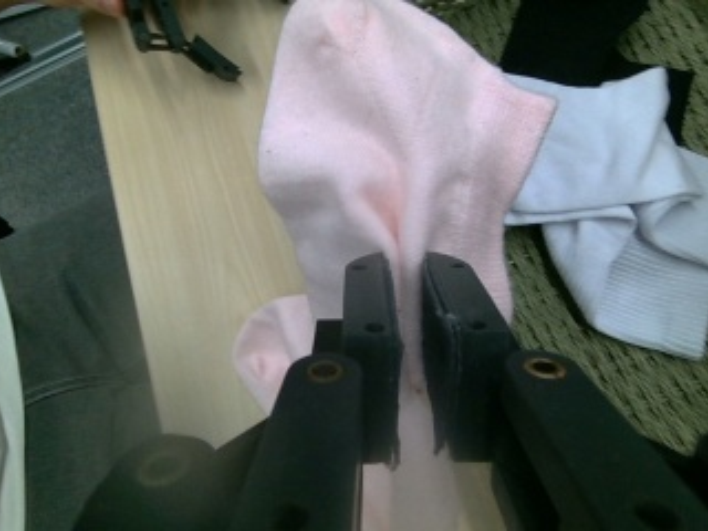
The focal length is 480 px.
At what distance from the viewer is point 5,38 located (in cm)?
133.8

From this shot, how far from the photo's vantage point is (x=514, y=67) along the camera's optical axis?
12.61 inches

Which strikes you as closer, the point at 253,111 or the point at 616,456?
the point at 616,456

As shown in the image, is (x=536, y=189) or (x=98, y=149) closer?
(x=536, y=189)

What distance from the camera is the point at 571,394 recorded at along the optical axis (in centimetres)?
6.3

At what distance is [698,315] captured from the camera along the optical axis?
0.258 metres

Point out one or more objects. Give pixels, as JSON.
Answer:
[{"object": "pink sock", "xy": [392, 144]}]

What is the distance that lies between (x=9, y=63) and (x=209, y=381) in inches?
56.28

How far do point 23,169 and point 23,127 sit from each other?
0.403 feet

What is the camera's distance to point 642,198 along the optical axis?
0.837 feet

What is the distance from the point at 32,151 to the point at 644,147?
4.554 feet

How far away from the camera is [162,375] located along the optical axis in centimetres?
31.9

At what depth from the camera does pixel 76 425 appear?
0.397 metres

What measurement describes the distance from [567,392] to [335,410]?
0.031 meters

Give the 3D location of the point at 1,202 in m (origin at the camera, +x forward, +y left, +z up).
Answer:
(1.203, 0.877, 0.157)

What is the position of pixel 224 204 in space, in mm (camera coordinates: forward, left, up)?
(344, 92, 43)

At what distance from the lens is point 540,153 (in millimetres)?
274

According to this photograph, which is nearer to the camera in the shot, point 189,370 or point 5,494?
point 189,370
